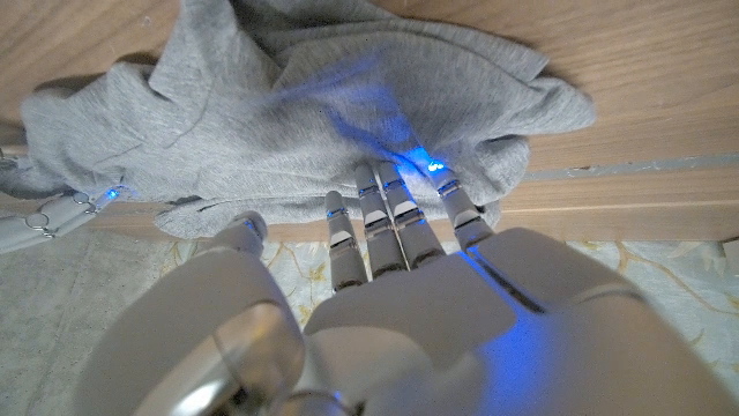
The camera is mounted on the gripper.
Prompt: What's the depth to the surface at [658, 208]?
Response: 28.2 centimeters.

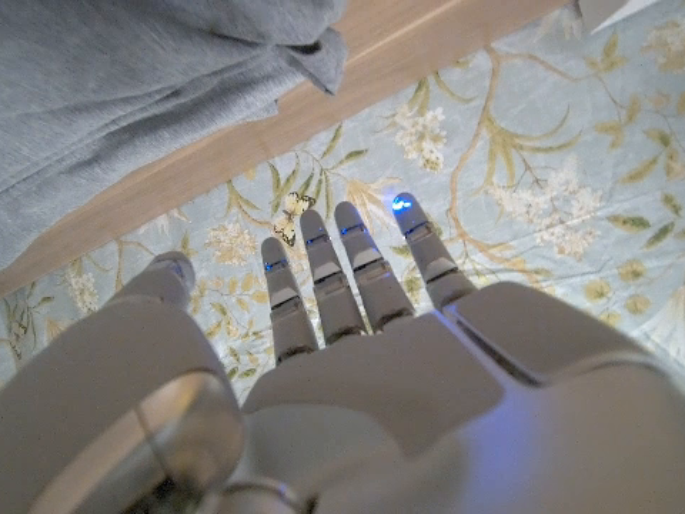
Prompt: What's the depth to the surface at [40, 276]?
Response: 56.6 centimeters.

